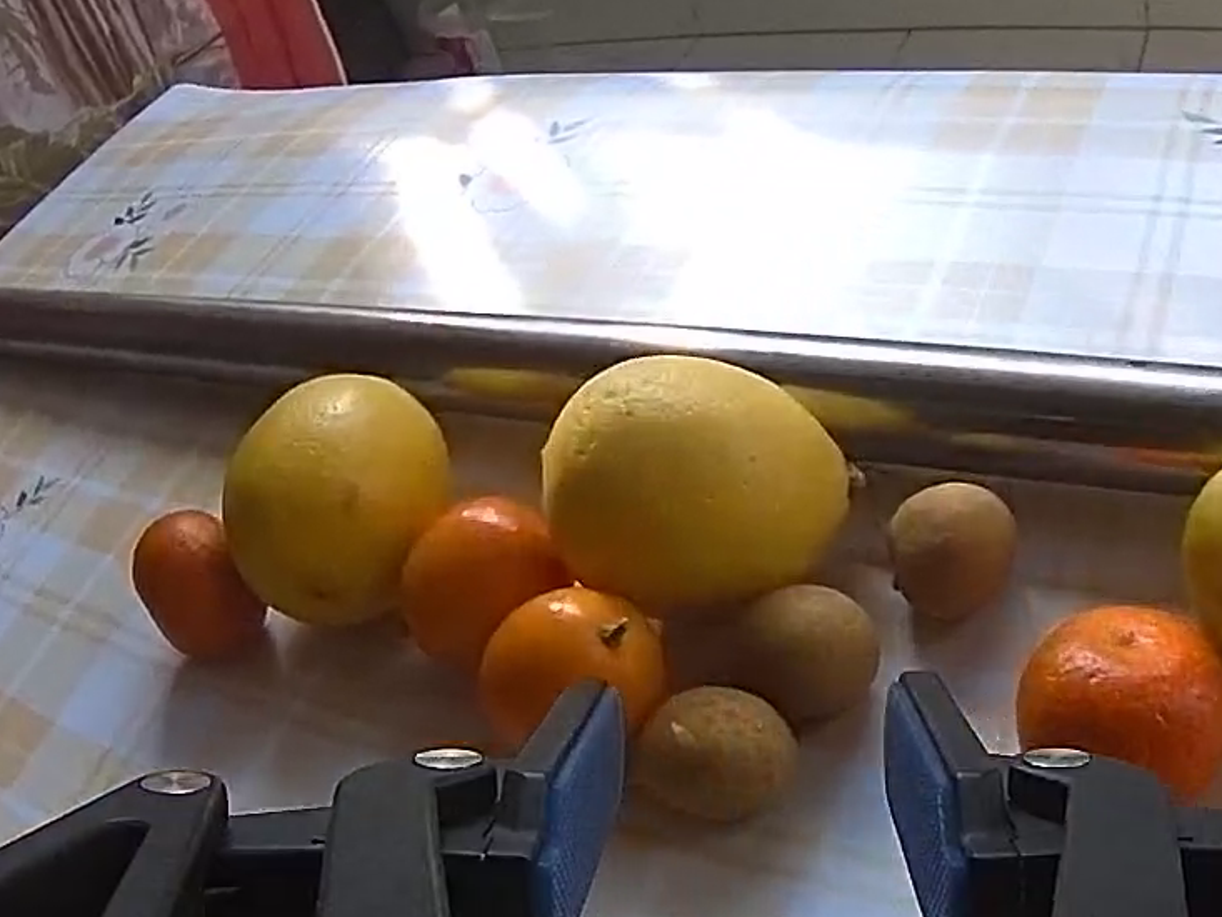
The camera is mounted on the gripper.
**Of the small brown round fruit at pixel (712, 756) and the yellow-green fruit at pixel (694, 484), which object has the smaller physical size?
[A] the yellow-green fruit [B] the small brown round fruit**
[B] the small brown round fruit

**In screen terms, is the yellow-green fruit at pixel (694, 484) up or down from the small brown round fruit at pixel (712, 756)?
[A] up [B] down**
[A] up

